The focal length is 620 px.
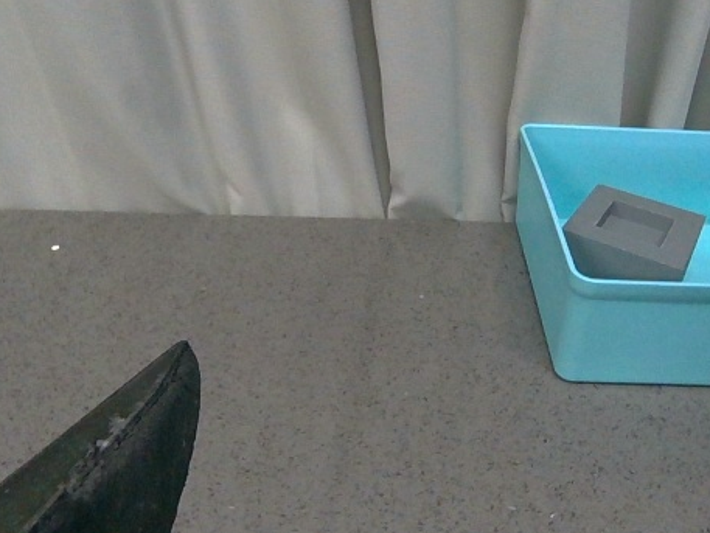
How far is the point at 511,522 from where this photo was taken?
0.36 m

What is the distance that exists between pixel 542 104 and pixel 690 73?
133 millimetres

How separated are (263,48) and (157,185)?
6.98 inches

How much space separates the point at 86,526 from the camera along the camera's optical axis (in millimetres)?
71

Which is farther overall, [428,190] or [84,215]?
[84,215]

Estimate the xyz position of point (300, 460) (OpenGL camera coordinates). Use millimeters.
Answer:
(-34, -124, -402)

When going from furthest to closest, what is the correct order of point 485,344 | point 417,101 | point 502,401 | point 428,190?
point 428,190, point 417,101, point 485,344, point 502,401

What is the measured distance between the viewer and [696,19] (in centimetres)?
49.9

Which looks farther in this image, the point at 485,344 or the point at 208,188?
the point at 208,188

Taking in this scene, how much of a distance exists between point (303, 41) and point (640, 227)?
324mm

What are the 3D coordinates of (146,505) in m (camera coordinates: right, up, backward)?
(-0.027, -0.031, -0.083)

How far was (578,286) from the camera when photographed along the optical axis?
15.28 inches

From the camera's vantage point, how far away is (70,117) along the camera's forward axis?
58.9 centimetres

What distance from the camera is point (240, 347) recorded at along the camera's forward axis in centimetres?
48.6

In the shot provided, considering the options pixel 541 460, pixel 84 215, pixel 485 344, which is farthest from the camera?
pixel 84 215

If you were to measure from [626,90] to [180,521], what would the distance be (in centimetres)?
51.1

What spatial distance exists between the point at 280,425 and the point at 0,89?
0.42 meters

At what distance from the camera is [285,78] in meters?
0.57

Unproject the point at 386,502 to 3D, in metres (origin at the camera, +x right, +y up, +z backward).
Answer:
(0.019, -0.142, -0.376)

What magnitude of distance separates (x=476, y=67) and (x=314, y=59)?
146mm

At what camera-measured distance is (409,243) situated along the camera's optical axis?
0.60 metres

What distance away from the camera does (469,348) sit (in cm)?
48.2

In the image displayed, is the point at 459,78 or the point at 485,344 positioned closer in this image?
the point at 485,344
